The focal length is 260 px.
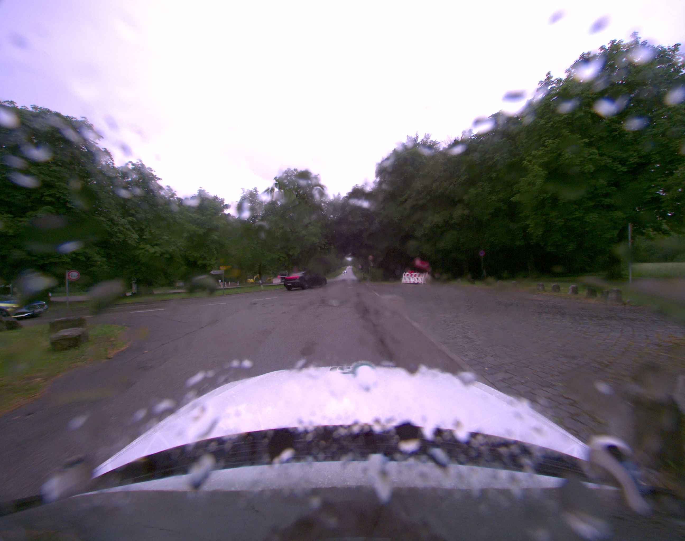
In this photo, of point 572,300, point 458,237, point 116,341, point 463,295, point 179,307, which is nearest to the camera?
point 116,341

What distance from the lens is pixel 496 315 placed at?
793cm

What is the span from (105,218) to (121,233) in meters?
2.39

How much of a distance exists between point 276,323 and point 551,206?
22638mm

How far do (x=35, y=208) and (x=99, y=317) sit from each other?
47.1ft

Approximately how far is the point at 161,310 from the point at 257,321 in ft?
27.9

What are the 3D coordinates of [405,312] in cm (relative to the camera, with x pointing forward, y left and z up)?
(847, -192, -142)

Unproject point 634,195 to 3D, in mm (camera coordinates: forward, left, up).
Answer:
(17633, -19751, 5019)

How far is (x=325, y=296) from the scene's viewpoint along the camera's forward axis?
1455 centimetres

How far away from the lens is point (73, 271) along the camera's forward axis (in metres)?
18.9

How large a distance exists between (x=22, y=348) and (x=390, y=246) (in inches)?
1255

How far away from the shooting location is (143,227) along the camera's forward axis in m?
26.9

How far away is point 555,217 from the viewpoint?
19.2m

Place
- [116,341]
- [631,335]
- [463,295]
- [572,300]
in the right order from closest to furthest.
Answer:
[631,335] → [116,341] → [572,300] → [463,295]

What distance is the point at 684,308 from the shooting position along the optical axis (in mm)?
8122

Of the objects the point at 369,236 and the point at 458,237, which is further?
the point at 369,236

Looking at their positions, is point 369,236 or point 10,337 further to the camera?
point 369,236

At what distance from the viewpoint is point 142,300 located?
2119 cm

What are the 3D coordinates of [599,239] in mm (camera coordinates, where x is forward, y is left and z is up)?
(18135, -17850, 2032)

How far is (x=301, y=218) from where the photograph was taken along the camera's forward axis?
3550 centimetres

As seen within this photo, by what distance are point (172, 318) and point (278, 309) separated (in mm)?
4560

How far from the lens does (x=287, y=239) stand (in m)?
37.9

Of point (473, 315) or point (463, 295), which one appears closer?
point (473, 315)
